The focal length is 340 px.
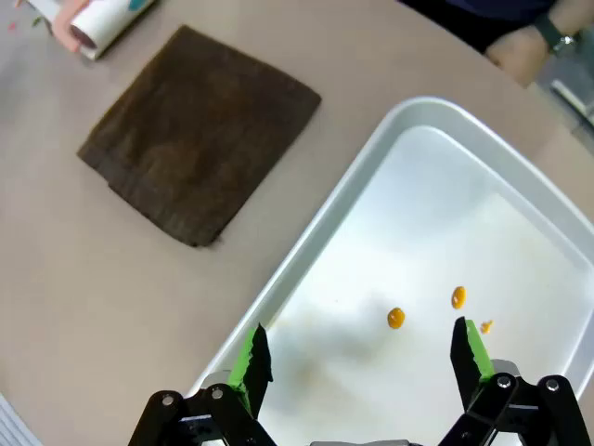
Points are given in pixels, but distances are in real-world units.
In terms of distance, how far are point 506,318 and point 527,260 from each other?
0.176 ft

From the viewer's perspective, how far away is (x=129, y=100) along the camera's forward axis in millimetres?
265

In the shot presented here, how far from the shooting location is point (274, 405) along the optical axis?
0.23m

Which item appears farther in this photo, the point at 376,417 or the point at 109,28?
the point at 109,28

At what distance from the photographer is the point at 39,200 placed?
0.26 m

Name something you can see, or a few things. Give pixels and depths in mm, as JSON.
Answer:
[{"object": "metal tray", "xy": [306, 269], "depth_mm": 243}]

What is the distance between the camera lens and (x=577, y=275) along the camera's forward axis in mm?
237

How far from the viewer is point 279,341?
0.24 meters

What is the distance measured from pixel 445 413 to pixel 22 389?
388 millimetres

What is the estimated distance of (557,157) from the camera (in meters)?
0.26

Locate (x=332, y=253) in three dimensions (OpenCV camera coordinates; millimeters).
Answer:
(30, 15, 246)

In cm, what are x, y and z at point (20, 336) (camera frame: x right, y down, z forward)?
(-26.1, 10.0, 24.0)

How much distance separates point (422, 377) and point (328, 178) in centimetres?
17.0

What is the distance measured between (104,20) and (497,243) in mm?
410

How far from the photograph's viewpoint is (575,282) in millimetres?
236

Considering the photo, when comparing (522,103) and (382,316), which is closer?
(382,316)

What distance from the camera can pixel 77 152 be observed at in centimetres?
25.5
